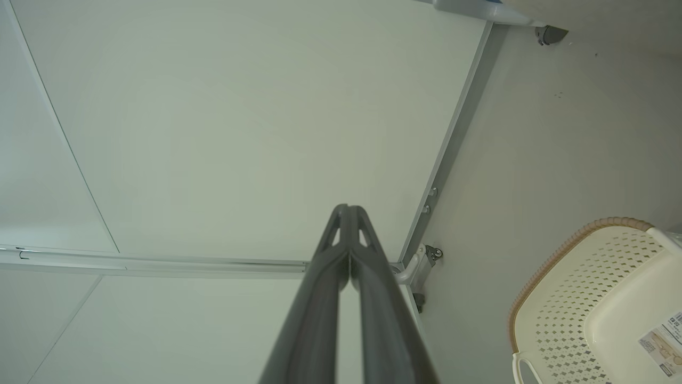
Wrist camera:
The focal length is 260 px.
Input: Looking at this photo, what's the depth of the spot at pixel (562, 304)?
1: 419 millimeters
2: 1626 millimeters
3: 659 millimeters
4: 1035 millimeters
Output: 1
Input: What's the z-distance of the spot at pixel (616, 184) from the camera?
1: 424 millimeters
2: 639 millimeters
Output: 1
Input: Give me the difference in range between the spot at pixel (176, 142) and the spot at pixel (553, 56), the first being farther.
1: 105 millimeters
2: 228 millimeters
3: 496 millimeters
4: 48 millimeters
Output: 2
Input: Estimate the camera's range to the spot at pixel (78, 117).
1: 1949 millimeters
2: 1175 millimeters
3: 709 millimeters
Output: 3
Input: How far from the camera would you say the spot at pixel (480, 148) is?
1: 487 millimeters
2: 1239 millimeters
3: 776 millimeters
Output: 3
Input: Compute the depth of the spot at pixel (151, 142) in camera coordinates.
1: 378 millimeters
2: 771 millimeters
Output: 2
